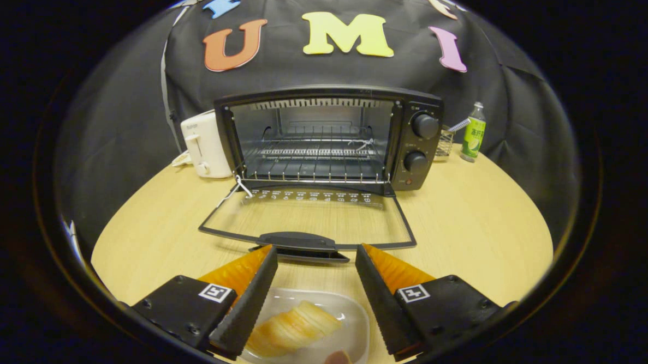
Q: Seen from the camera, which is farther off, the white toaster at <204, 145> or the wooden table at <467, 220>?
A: The white toaster
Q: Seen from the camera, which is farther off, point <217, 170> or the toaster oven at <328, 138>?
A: The toaster oven at <328, 138>
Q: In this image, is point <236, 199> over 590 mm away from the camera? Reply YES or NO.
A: NO
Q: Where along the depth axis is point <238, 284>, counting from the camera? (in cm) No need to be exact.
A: 8 cm
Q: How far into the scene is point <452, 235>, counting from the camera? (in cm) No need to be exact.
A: 20 cm
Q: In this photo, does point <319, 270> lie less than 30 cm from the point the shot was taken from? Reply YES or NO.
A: YES
